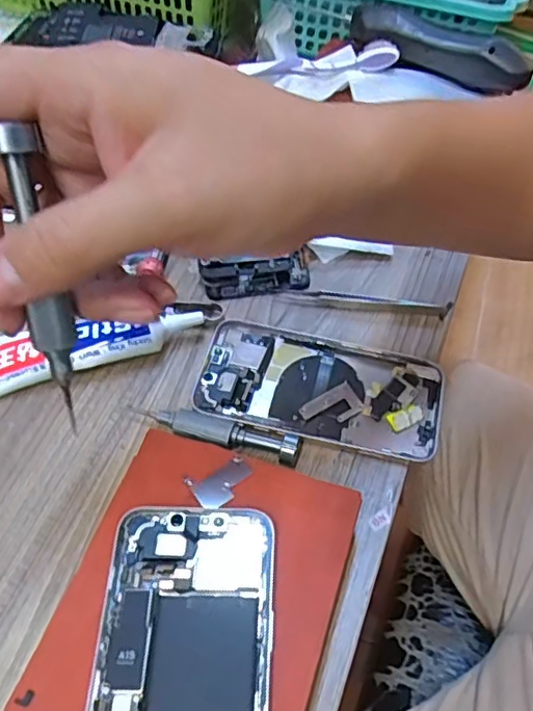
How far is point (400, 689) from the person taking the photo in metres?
0.523

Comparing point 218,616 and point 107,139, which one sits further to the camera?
point 218,616

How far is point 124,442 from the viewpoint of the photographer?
0.350 meters

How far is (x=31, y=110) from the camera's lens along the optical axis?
192 mm

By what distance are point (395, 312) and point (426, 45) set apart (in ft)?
0.708

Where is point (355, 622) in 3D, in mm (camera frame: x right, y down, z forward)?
(45, 134, 293)

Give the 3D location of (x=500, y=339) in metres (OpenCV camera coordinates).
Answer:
(0.495, -0.034, 1.248)

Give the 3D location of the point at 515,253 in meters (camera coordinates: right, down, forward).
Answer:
(0.142, -0.058, 0.338)

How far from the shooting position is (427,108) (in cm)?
25.0

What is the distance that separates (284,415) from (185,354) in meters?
0.077

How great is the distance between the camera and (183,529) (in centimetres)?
27.3

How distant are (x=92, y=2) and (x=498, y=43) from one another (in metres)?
0.350

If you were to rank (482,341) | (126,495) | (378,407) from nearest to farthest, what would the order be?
(126,495) → (378,407) → (482,341)

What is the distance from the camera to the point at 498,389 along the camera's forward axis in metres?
0.575

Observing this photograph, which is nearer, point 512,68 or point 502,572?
point 512,68

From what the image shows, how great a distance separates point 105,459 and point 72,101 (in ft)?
0.690

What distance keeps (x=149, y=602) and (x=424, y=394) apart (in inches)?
7.87

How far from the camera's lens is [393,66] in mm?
463

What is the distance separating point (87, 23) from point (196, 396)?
357 millimetres

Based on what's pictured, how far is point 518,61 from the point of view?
438 millimetres

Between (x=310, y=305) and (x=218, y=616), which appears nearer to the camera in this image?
(x=218, y=616)

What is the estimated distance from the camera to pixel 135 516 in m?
0.275

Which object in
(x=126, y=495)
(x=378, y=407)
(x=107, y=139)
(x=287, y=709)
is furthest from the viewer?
(x=378, y=407)
